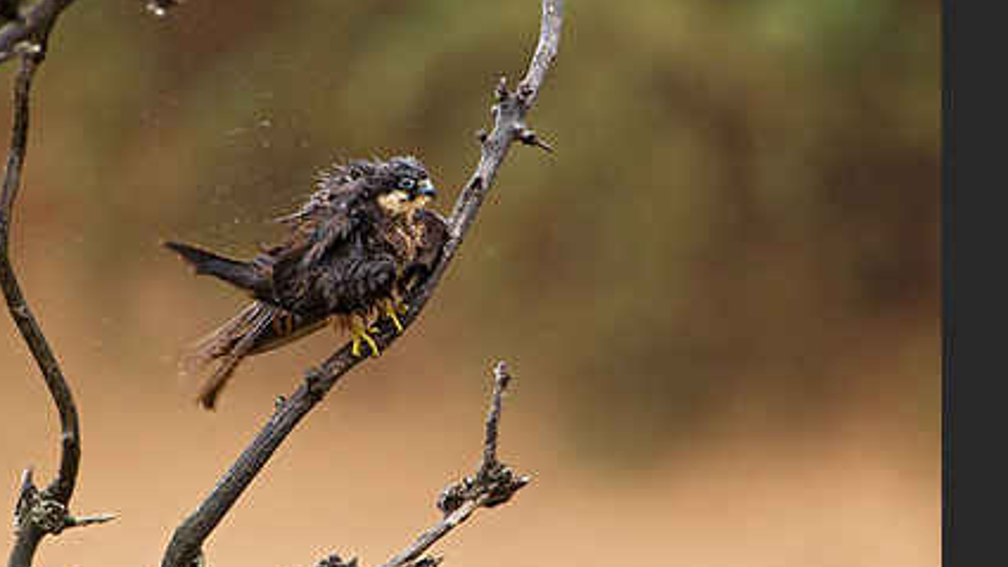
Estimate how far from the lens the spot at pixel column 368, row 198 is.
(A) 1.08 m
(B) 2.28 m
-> (B) 2.28 m
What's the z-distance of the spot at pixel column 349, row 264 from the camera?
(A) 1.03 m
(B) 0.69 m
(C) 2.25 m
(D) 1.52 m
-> (C) 2.25 m
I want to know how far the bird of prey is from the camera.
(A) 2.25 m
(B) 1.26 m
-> (A) 2.25 m
